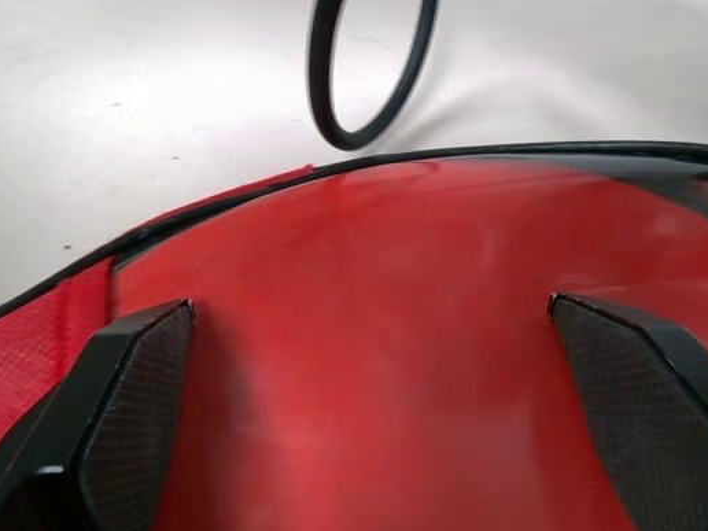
- Which is farther away in this picture, pixel (x=113, y=423) or the paddle at (x=379, y=356)?
= paddle at (x=379, y=356)
- Looking at this photo, what's the depth of pixel (x=608, y=336) (cm)?
= 8.6
- For the log: distance between pixel (x=453, y=291) and the paddle at (x=379, y=356) (cm)?
= 2.1
- How much distance separates the camera from pixel (x=292, y=217) (cm)?
= 11.4
